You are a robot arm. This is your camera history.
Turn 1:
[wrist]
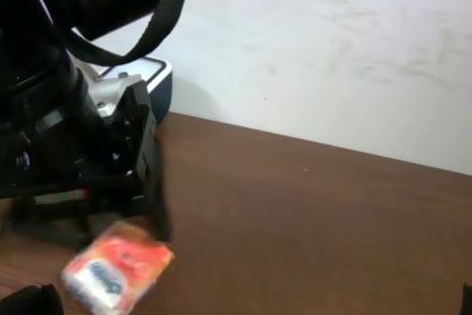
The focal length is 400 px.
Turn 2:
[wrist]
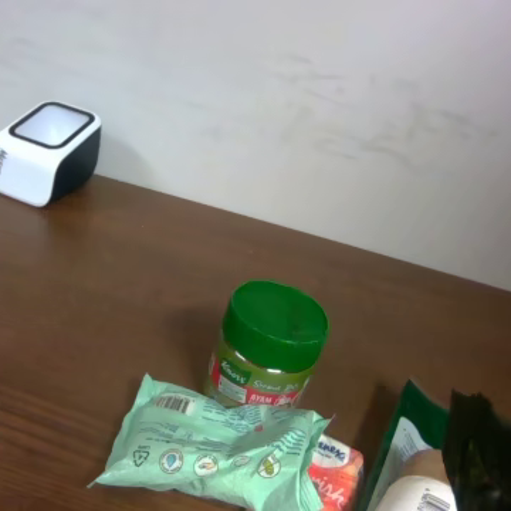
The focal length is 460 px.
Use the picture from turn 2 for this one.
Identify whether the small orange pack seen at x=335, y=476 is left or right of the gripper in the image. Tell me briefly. right
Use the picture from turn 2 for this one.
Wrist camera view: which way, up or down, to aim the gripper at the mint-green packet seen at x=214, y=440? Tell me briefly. Go down.
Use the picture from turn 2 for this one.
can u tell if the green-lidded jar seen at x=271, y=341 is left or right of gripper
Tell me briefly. My answer: right.
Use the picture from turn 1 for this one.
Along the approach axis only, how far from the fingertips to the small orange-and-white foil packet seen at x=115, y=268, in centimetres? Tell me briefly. About 17.1 cm along the axis.
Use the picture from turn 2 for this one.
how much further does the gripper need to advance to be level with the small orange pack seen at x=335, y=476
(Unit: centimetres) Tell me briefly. About 12.0 cm.
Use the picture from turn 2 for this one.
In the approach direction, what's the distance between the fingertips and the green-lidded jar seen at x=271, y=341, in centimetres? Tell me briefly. Roughly 15.3 cm ahead of the tips.
